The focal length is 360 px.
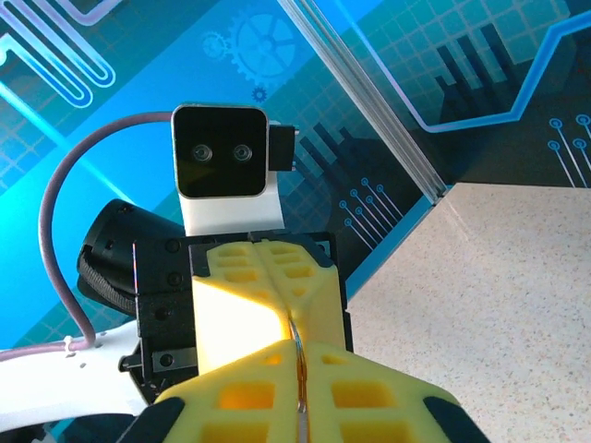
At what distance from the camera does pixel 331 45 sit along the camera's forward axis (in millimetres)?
735

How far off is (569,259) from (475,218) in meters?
0.204

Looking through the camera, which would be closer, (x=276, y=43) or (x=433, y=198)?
(x=276, y=43)

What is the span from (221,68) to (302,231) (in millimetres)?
369

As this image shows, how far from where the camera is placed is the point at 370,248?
85.8cm

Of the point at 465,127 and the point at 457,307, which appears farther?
the point at 465,127

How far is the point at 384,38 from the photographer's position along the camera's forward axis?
641 mm

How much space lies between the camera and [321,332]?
105 millimetres

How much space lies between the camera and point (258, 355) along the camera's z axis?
0.081 m

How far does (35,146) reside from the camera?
2.014ft

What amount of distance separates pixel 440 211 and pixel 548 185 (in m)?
0.207

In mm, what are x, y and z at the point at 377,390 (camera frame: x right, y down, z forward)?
(16, 32, 70)

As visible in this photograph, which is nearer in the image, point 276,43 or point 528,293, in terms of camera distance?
point 528,293

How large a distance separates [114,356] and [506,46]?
582 mm

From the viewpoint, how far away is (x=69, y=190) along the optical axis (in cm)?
64.0

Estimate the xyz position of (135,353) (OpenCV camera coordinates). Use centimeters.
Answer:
(-12.4, 9.9, 27.5)

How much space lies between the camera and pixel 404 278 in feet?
2.277

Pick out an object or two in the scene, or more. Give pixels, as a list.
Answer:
- thin metal ring (300,367)
